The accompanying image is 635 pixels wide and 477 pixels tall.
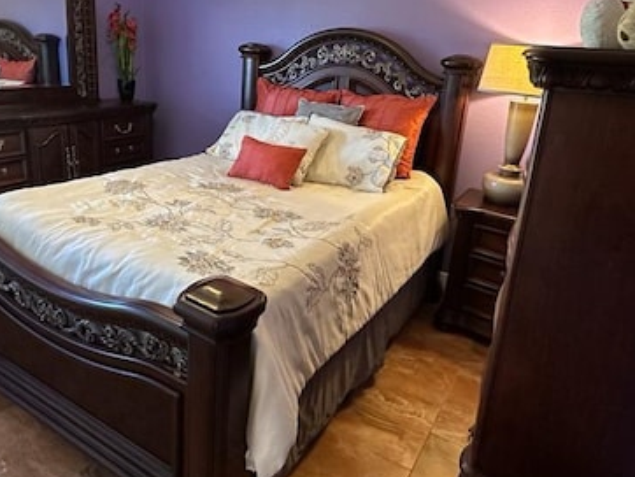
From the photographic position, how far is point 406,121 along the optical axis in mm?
2848

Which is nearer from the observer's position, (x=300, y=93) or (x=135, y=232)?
(x=135, y=232)

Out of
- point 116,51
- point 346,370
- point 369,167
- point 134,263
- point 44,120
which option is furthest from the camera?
point 116,51

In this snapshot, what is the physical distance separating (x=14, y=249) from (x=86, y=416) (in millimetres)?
627

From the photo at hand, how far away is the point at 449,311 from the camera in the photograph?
2834mm

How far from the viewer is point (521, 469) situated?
38.4 inches

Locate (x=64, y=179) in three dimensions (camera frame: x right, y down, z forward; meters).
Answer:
(-1.73, -0.40, 3.27)

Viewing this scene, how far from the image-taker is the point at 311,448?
2.01 meters

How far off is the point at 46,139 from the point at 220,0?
5.30 feet

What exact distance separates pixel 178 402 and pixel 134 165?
284cm

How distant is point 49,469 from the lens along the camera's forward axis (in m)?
1.77

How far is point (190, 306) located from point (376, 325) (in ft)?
4.02

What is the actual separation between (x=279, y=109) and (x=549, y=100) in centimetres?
250

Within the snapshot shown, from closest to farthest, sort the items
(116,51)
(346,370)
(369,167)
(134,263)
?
(134,263) → (346,370) → (369,167) → (116,51)

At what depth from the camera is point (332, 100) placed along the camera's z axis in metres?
3.05

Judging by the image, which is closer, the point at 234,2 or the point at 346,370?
the point at 346,370

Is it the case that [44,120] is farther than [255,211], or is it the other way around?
[44,120]

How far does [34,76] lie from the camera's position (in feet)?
10.9

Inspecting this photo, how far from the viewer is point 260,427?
1.39 meters

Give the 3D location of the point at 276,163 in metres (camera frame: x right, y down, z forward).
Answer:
(-0.22, -0.39, 2.55)

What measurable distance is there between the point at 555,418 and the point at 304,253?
3.10ft

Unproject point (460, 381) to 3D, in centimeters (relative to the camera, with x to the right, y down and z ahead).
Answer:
(65, 65, 248)

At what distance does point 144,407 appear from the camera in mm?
1511
